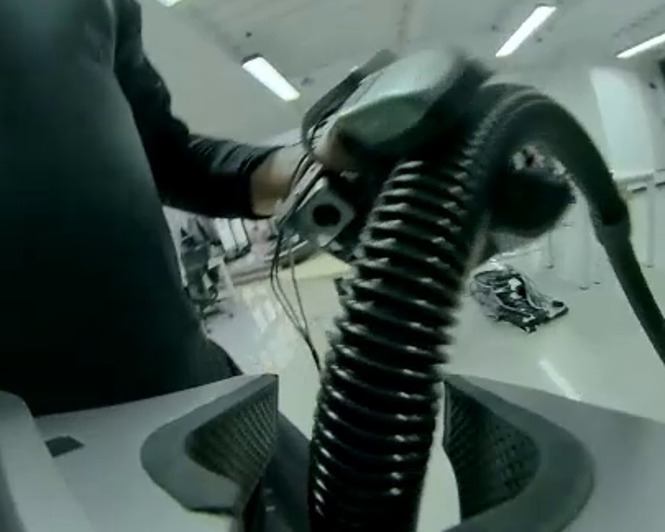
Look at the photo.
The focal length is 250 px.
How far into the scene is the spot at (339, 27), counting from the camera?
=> about 205.5 cm
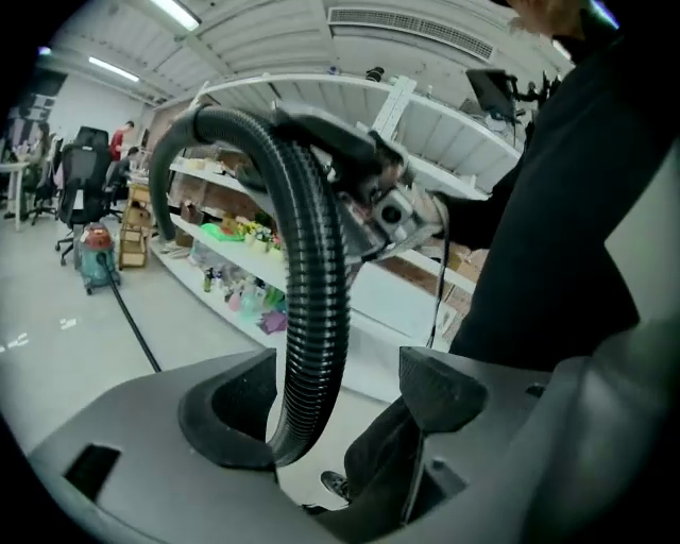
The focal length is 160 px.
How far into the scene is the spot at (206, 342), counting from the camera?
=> about 85.4 cm
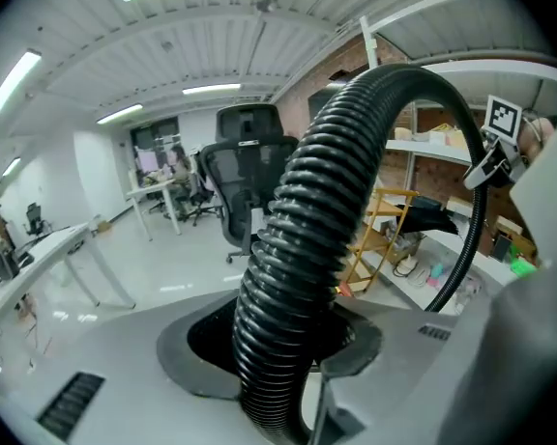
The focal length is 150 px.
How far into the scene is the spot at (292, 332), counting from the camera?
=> about 6.4 cm
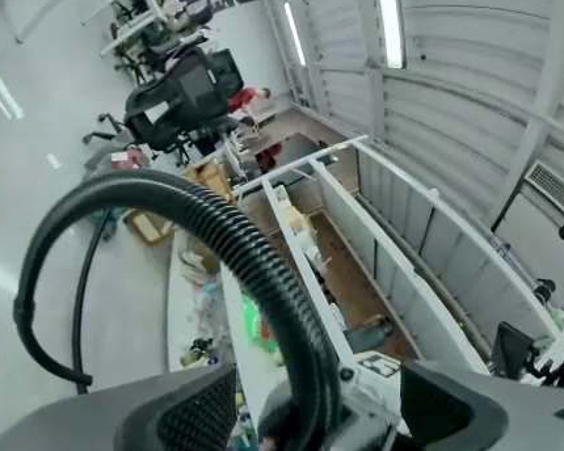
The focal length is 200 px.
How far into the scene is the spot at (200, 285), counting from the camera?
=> about 147.2 cm
